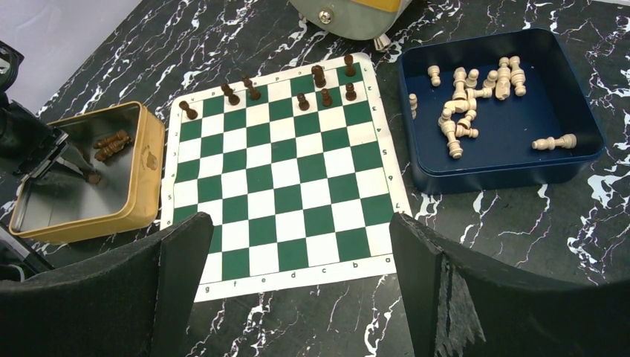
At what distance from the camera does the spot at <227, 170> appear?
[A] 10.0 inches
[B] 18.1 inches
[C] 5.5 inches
B
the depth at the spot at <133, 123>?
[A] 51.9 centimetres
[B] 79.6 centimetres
A
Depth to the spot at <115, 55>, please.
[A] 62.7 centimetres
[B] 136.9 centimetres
A
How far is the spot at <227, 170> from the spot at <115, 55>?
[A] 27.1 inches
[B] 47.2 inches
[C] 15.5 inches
C
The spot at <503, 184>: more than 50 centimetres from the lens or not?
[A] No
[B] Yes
A
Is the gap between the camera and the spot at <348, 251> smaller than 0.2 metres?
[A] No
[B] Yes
A
